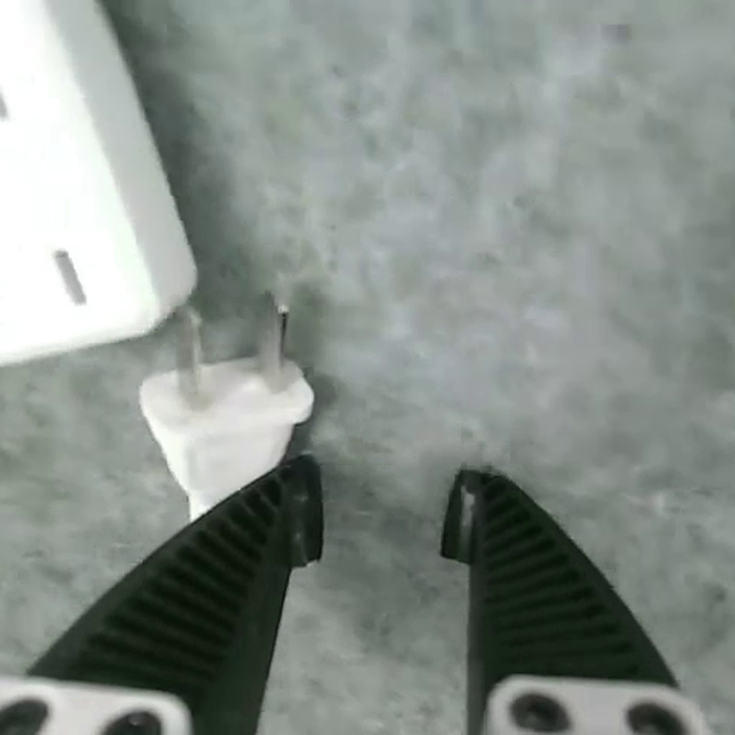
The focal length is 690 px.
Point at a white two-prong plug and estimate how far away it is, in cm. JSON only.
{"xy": [221, 420], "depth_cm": 11.1}
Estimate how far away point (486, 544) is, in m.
0.106
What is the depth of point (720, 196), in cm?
10.1
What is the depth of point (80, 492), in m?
0.126
